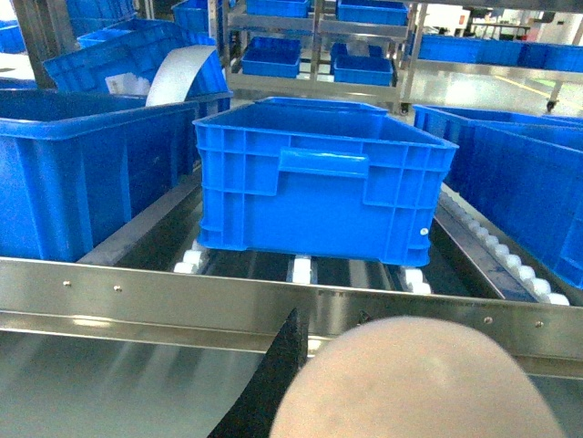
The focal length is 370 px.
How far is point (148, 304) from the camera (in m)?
0.418
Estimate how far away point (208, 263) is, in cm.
50.4
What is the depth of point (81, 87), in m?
0.840
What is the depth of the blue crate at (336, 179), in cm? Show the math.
Real span ~ 29.1 cm
Opposite edges: (202, 168), (439, 189)
Span in pixels = sqrt((439 - 202)**2 + (189 - 168)**2) = 238 px
Distance from the camera = focal length * real span / span in pixels = 370 * 29.1 / 238 = 45.2 cm
